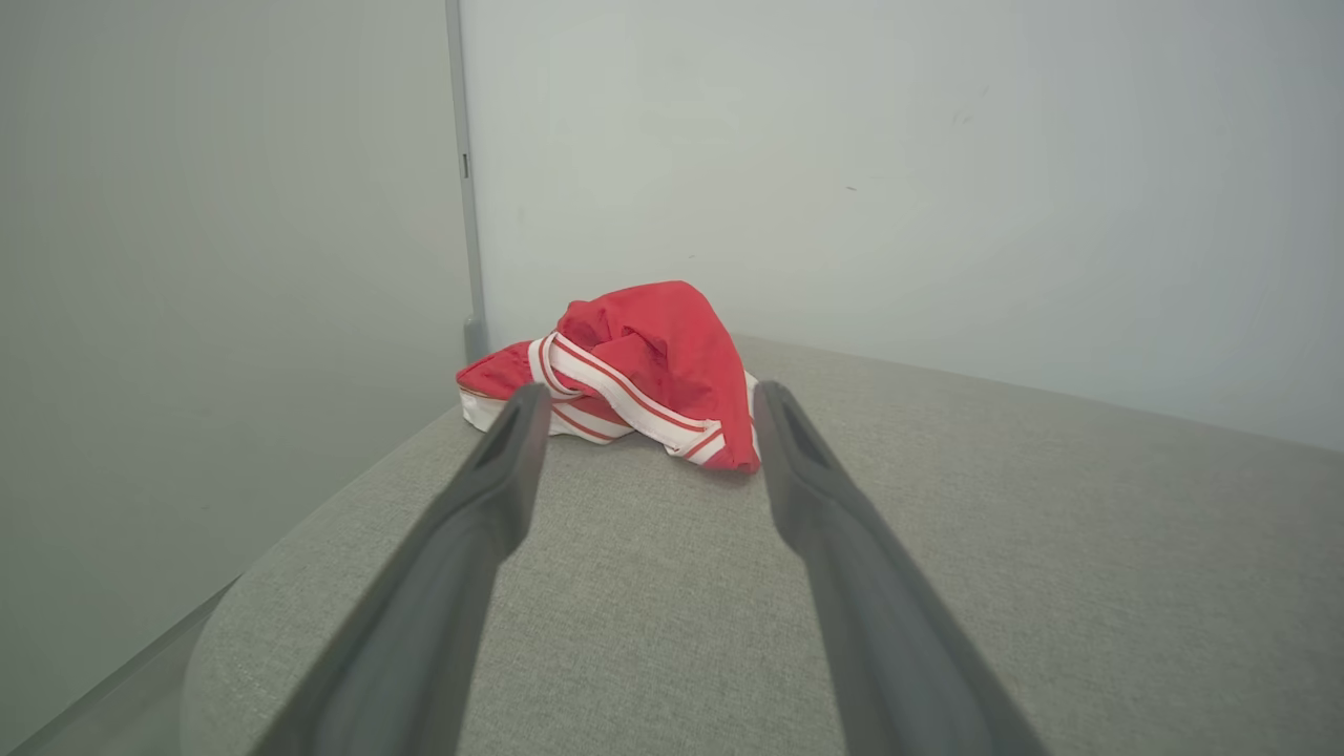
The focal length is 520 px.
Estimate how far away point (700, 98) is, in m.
0.68
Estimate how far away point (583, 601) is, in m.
0.26
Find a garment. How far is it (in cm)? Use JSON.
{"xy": [631, 373], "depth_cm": 34.8}
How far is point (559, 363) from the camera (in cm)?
33.9
